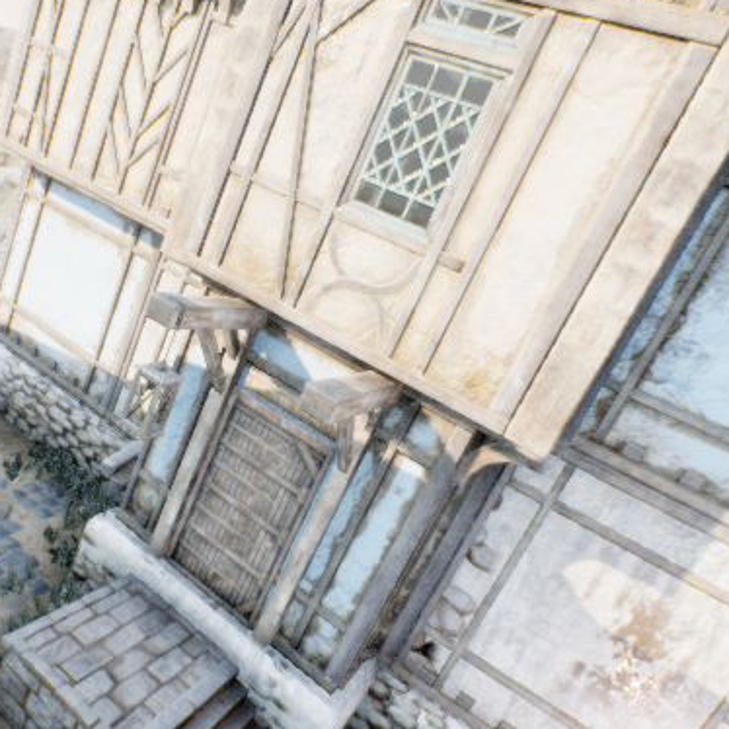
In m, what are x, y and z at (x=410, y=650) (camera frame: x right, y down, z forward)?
(0.43, 2.98, 6.59)

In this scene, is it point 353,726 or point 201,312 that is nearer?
point 201,312

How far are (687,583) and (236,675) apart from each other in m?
4.12

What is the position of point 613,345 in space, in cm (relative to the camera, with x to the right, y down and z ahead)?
(169, -12, 471)

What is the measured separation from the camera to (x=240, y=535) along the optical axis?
20.0 feet

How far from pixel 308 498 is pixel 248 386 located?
121 cm

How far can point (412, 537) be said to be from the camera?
18.0ft

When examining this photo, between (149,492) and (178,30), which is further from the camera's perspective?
(178,30)

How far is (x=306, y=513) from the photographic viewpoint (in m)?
5.86

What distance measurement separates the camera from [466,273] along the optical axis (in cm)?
500

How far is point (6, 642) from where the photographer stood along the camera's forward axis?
15.9ft

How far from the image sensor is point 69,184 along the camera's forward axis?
26.5 feet

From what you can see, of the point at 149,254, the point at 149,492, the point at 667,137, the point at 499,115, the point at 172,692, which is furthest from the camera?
the point at 149,254

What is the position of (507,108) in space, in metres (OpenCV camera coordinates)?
(1.00, -1.87, 4.83)

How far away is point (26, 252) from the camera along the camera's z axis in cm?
913

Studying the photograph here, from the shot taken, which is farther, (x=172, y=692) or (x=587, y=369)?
(x=172, y=692)

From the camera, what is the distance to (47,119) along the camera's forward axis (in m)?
8.06

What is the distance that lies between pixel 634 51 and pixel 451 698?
591 cm

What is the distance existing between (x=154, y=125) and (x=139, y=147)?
340mm

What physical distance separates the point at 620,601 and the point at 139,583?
4637 millimetres

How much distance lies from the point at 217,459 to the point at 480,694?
3531mm

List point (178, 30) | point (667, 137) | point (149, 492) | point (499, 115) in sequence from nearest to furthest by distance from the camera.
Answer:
point (667, 137)
point (499, 115)
point (149, 492)
point (178, 30)

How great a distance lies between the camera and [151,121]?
742cm
